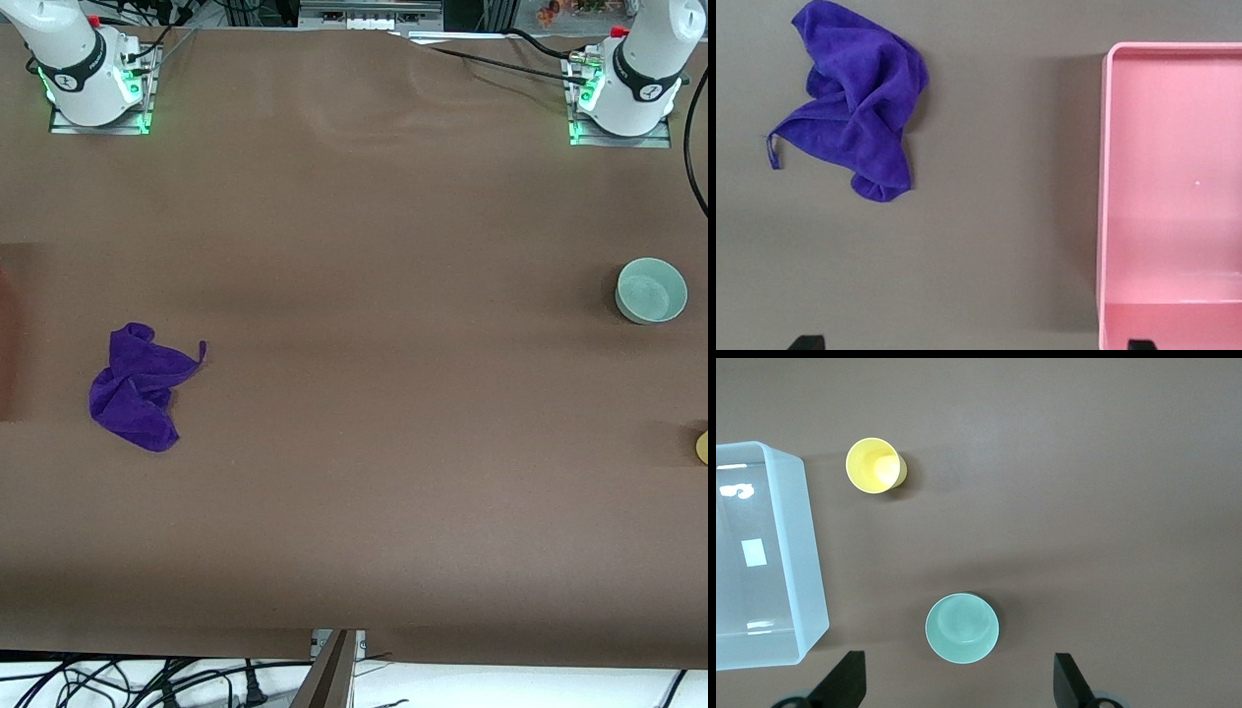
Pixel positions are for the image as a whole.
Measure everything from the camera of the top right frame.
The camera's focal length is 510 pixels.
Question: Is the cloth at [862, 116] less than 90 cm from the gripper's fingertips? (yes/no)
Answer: yes

